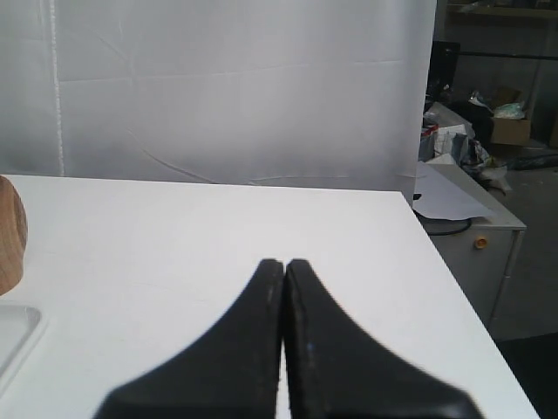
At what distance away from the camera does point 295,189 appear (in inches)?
28.79

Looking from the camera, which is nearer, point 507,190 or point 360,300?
point 360,300

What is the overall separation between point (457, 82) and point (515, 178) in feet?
2.79

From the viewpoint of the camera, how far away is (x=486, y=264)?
101.5 centimetres

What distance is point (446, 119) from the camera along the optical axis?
252.6 centimetres

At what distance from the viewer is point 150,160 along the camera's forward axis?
82.0cm

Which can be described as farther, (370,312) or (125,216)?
(125,216)

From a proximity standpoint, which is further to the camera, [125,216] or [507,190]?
[507,190]

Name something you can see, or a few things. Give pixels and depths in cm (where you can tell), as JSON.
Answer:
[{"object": "white backdrop", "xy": [235, 86], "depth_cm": 76.3}, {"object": "mortar", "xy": [11, 234]}]

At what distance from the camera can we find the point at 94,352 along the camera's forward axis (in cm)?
38.1

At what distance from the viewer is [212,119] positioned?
0.79m

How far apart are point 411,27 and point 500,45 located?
2.81m

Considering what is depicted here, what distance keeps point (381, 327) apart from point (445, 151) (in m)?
2.24

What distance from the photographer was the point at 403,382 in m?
0.06

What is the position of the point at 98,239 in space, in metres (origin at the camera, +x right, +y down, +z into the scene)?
(-0.229, 0.060, 0.552)

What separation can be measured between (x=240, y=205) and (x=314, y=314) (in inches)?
22.91

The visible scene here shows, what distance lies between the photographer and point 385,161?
2.650 feet

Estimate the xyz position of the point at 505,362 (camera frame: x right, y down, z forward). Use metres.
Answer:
(0.207, 0.155, 0.395)
